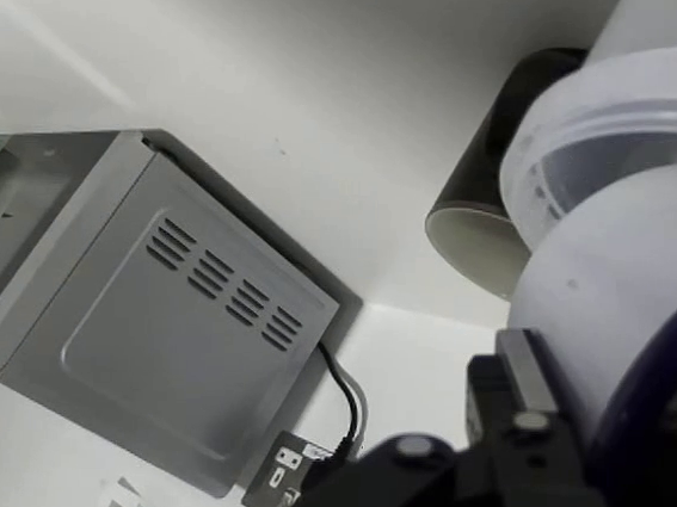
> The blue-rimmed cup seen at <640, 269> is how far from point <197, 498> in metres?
0.737 metres
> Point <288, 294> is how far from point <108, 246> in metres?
0.165 metres
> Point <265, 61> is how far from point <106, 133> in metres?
0.252 metres
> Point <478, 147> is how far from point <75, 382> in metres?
0.430 metres
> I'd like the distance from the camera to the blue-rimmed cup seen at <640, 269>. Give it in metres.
0.140 metres
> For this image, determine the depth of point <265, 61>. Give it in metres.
0.533 metres
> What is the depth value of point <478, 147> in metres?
0.358 metres
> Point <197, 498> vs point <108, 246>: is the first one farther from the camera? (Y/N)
Y
